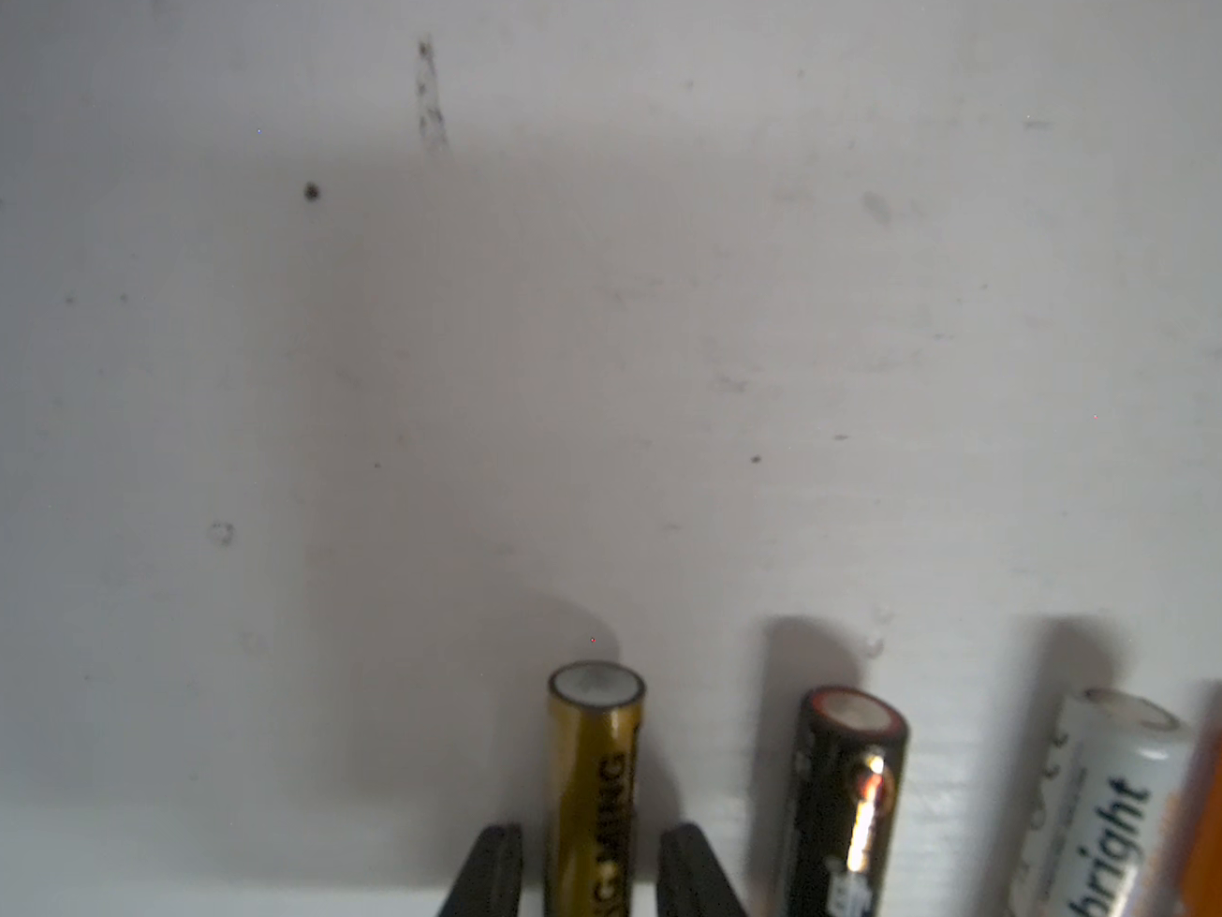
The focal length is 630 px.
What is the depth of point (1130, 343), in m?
0.08
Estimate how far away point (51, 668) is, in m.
0.09
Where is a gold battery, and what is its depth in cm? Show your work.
Location: (596, 769)
Endpoints: (547, 850), (631, 852)
Size in the image = sqrt((631 - 547)^2 + (852 - 850)^2) = 84 px
True size ≈ 1.1 cm
Distance = focal length * true size / size in the image = 630 * 1.1 / 84 = 8.2 cm
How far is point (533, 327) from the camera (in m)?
0.08
